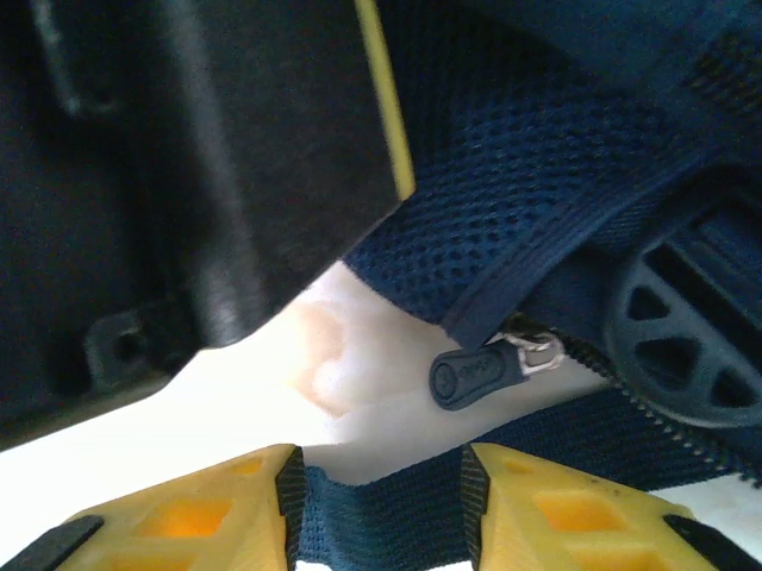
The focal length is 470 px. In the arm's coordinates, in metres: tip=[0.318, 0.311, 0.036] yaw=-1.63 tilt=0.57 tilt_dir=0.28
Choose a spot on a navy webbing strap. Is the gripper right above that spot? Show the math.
Navy webbing strap: at (381, 518)
Where the gripper would land: (404, 438)
Offset right in the image ≈ -0.006 m
Offset up in the image ≈ -0.018 m
Image right, in the arm's axes = (cos(yaw), sin(yaw)) = (cos(-1.63), sin(-1.63)) = (-0.059, -0.998)
Image up, in the arm's axes = (-sin(yaw), cos(yaw)) = (0.998, -0.059)
Move = offset right × image right + offset up × image up = -0.006 × (-0.059, -0.998) + (-0.018) × (0.998, -0.059) = (-0.018, 0.007) m
New position = tip + move = (0.318, 0.311) + (-0.018, 0.007) = (0.300, 0.318) m
Distance to move = √((-0.018)² + 0.007²) = 0.019 m
Lined up (within 0.02 m)? 0.019 < 0.02, so yes
